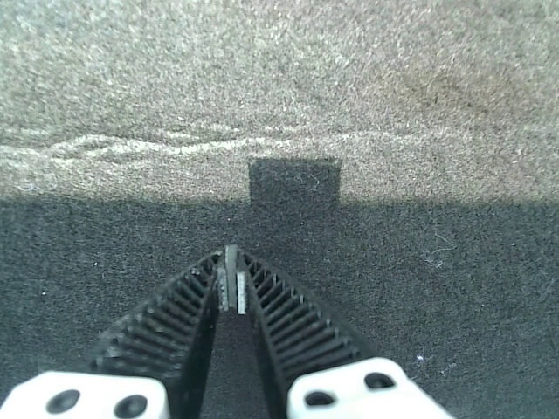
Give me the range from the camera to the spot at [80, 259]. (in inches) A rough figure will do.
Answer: roughly 7 inches
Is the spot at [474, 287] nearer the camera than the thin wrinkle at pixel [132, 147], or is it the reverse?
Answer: the thin wrinkle at pixel [132, 147]
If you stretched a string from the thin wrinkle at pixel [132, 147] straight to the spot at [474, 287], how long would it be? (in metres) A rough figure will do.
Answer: roughly 0.17 metres
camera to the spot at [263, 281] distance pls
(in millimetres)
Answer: roughly 120 millimetres
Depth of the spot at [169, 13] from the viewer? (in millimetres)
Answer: roughly 141 millimetres
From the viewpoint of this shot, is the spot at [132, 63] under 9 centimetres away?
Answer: no
